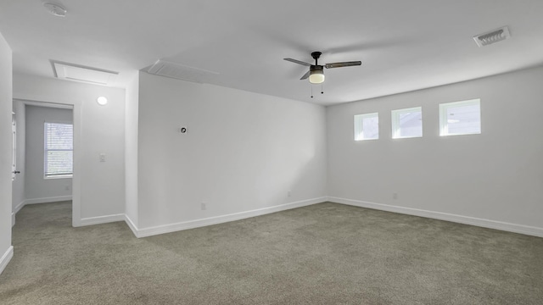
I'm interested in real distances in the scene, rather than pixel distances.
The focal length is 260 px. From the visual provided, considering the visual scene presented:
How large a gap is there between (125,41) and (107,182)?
9.08 ft

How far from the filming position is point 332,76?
13.6 ft

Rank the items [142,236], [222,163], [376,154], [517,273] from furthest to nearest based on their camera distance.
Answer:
[376,154] → [222,163] → [142,236] → [517,273]

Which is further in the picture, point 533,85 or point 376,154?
point 376,154

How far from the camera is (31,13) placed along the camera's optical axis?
2291 millimetres

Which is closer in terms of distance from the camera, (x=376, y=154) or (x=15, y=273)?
(x=15, y=273)

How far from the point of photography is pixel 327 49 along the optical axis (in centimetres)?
312

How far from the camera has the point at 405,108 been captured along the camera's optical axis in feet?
17.4

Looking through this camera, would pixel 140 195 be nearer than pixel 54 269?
No

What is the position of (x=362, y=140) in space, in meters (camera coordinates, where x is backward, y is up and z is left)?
(-6.01, 0.29, -2.13)

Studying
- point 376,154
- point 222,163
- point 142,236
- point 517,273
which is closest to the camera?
point 517,273

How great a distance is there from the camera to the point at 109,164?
4.61 meters

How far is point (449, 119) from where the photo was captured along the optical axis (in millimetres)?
4785

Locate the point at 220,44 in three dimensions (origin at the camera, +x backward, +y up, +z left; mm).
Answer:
(-2973, 1248, 592)

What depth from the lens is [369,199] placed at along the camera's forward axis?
19.1 ft

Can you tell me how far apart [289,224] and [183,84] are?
2958 mm

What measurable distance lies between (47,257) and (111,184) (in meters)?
1.73

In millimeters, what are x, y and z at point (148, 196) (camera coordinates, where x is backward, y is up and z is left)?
(-3881, -658, 1859)

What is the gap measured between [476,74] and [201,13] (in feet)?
14.2

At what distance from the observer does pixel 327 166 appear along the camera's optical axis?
6.67 m

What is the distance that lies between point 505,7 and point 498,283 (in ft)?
8.20

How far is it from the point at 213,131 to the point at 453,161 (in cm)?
434

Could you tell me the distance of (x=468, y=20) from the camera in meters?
2.47
